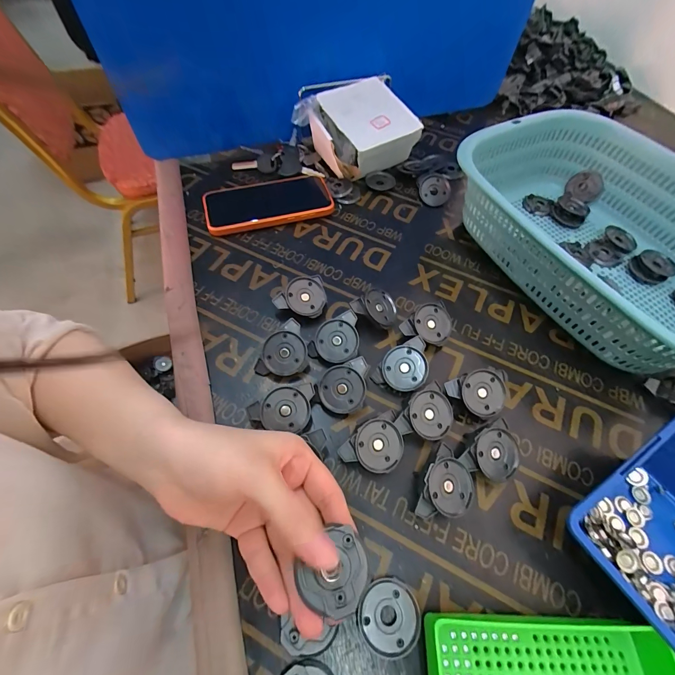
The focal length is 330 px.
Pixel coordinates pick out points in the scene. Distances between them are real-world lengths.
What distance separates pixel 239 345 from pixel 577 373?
350mm

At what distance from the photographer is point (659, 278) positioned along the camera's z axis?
391 mm

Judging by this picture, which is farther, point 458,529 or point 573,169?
point 573,169

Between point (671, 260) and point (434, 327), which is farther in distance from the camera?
point (671, 260)

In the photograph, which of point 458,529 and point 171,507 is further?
point 458,529

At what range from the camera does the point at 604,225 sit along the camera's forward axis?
43.8cm

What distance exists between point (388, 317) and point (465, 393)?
108 millimetres

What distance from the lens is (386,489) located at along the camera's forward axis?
279mm

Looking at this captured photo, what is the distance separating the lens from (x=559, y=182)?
1.572 ft

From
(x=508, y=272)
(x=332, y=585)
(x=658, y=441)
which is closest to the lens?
(x=332, y=585)

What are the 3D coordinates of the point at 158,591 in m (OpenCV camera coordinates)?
(-0.158, 0.224, 0.293)

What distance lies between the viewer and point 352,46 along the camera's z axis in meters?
0.343

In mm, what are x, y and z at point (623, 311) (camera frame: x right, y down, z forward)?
(243, -22, 281)

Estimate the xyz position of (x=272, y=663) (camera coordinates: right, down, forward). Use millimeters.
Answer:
(-43, 215, 219)

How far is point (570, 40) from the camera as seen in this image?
63.0cm

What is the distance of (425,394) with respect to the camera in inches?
11.71

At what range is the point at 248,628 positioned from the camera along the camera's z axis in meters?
0.229

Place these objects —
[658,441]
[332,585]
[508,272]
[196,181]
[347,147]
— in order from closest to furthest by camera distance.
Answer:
[332,585]
[658,441]
[508,272]
[347,147]
[196,181]

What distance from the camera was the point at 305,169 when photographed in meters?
0.495

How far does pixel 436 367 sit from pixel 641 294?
0.890ft

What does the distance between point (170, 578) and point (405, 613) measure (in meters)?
0.218

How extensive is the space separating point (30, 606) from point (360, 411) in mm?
248

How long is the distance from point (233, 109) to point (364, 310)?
293mm
